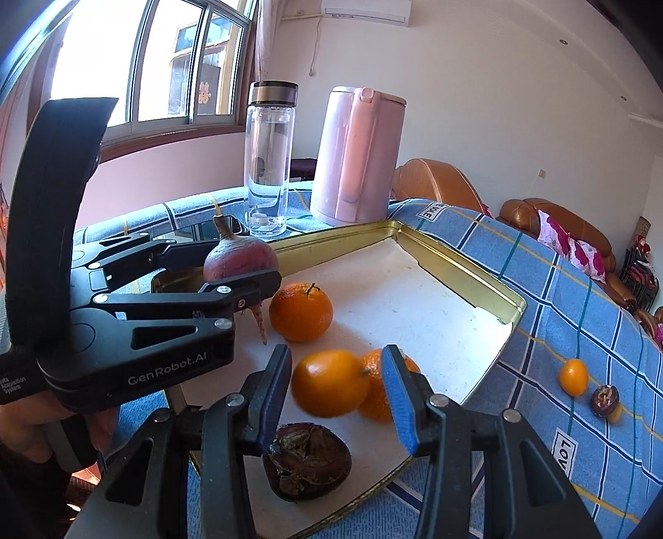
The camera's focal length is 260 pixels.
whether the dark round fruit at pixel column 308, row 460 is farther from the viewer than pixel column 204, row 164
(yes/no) no
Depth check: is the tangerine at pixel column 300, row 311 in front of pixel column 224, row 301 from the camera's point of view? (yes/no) no
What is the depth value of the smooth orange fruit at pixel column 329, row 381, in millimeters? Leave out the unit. 104
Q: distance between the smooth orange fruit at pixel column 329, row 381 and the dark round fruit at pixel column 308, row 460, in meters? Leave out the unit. 0.041
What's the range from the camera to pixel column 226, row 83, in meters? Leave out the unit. 1.444
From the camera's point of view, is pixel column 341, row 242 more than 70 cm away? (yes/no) no
